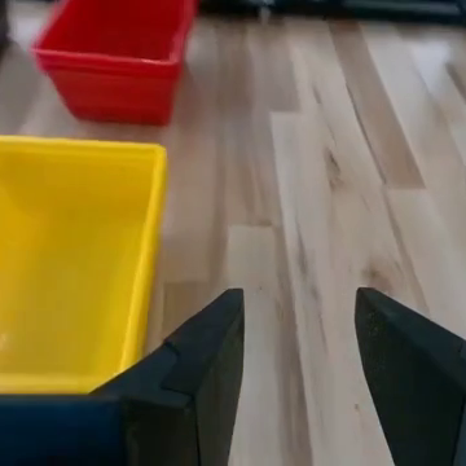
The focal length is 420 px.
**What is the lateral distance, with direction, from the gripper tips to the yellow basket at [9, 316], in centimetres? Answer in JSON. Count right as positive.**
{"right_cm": -17.1}

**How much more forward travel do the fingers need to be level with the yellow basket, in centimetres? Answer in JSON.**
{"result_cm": 12.9}

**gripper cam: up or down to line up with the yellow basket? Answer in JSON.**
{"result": "down"}

